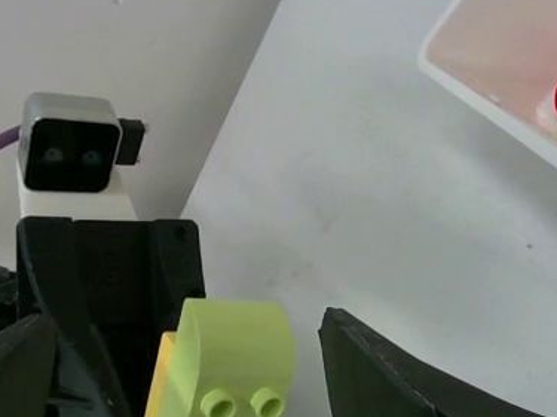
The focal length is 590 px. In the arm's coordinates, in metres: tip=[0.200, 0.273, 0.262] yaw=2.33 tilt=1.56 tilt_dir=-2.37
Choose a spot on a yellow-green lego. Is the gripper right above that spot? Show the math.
Yellow-green lego: at (229, 376)
Going straight down, the gripper lands at: (274, 353)
Offset right in the picture ≈ -0.010 m
Offset up in the picture ≈ -0.005 m
Picture right, in the arm's axes = (cos(yaw), sin(yaw)) = (cos(2.33), sin(2.33)) = (-0.688, 0.725)
Picture up, in the arm's axes = (-sin(yaw), cos(yaw)) = (-0.725, -0.688)
Move = offset right · picture right + offset up · picture up = -0.010 · (-0.688, 0.725) + (-0.005) · (-0.725, -0.688) = (0.011, -0.004) m
Target = tip + move = (0.200, 0.273) + (0.011, -0.004) = (0.211, 0.269) m
Length of the move = √(0.011² + (-0.004)²) = 0.012 m
Lined up (within 0.02 m)? 0.012 < 0.02, so yes
